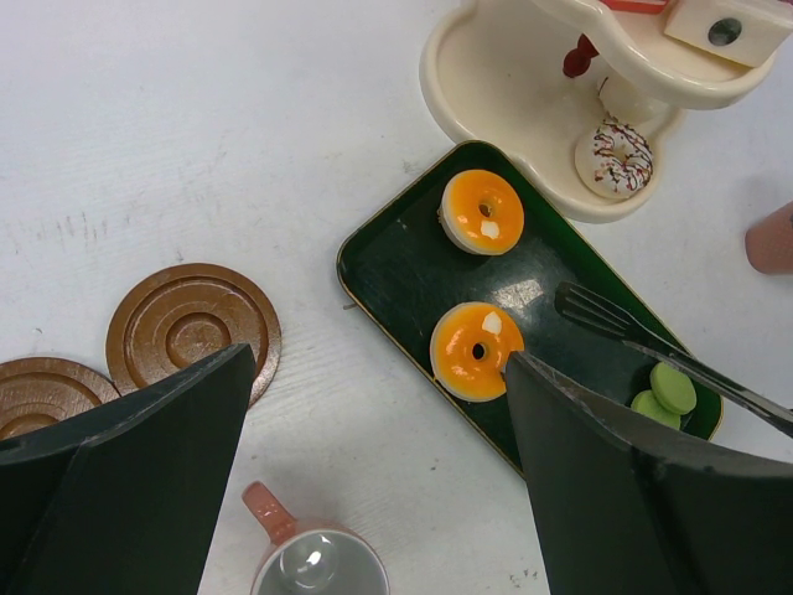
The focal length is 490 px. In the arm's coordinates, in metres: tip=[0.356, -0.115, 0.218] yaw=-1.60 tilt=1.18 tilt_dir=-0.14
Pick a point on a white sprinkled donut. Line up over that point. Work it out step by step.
White sprinkled donut: pixel (612, 154)
Where the gripper would land: (312, 405)
Error right in the image ≈ 0.238 m
Error up in the image ≈ 0.216 m
Image right, in the arm's axes = (cos(yaw), sin(yaw)) = (cos(-1.60), sin(-1.60)) = (-0.029, -1.000)
Image up, in the arm's axes = (-sin(yaw), cos(yaw)) = (1.000, -0.029)
Move = error right × image right + error up × image up = 0.238 × (-0.029, -1.000) + 0.216 × (1.000, -0.029) = (0.209, -0.244) m
New position = tip + move = (0.356, -0.115) + (0.209, -0.244) = (0.565, -0.359) m
Length of the move = √(0.209² + (-0.244)²) = 0.321 m
Lined up before moving (within 0.02 m)? 0.321 ≥ 0.02, so no
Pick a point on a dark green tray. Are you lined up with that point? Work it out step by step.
Dark green tray: pixel (403, 272)
Where the gripper would land: (312, 405)
Error right in the image ≈ 0.062 m
Error up in the image ≈ 0.103 m
Image right, in the arm's axes = (cos(yaw), sin(yaw)) = (cos(-1.60), sin(-1.60)) = (-0.029, -1.000)
Image up, in the arm's axes = (-sin(yaw), cos(yaw)) = (1.000, -0.029)
Move = error right × image right + error up × image up = 0.062 × (-0.029, -1.000) + 0.103 × (1.000, -0.029) = (0.101, -0.065) m
New position = tip + move = (0.356, -0.115) + (0.101, -0.065) = (0.457, -0.180) m
Length of the move = √(0.101² + (-0.065)²) = 0.120 m
Lined up (within 0.02 m)? 0.120 ≥ 0.02, so no
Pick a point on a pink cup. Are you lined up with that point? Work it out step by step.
Pink cup: pixel (312, 557)
Where the gripper would land: (312, 405)
Error right in the image ≈ 0.003 m
Error up in the image ≈ -0.091 m
Image right, in the arm's axes = (cos(yaw), sin(yaw)) = (cos(-1.60), sin(-1.60)) = (-0.029, -1.000)
Image up, in the arm's axes = (-sin(yaw), cos(yaw)) = (1.000, -0.029)
Move = error right × image right + error up × image up = 0.003 × (-0.029, -1.000) + (-0.091) × (1.000, -0.029) = (-0.091, 0.000) m
New position = tip + move = (0.356, -0.115) + (-0.091, 0.000) = (0.265, -0.115) m
Length of the move = √((-0.091)² + 0.000²) = 0.091 m
Lined up (within 0.02 m)? 0.091 ≥ 0.02, so no
